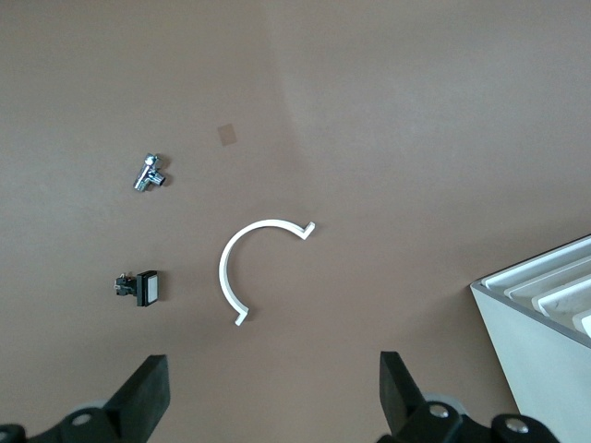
- What's the z-distance of the point at x=477, y=400 from the camera? (Unit: inches)
- 24 inches.
- Please tell me the depth of the point at x=59, y=218 as seen from the camera. (Unit: inches)
- 22 inches.
- How far does the point at x=437, y=310 sit from the point at x=489, y=159? (Unit: inches)
- 10 inches.
- What's the distance to the point at x=373, y=226 from the camera position? (Unit: inches)
- 22 inches.
